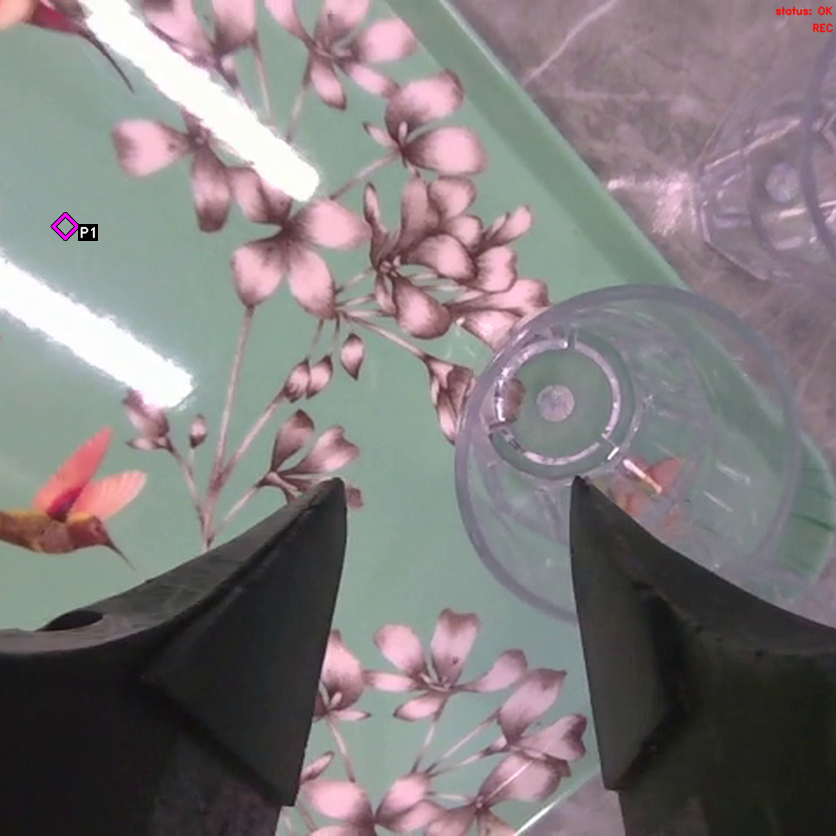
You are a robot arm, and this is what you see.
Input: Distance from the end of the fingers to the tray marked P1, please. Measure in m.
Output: 0.17 m
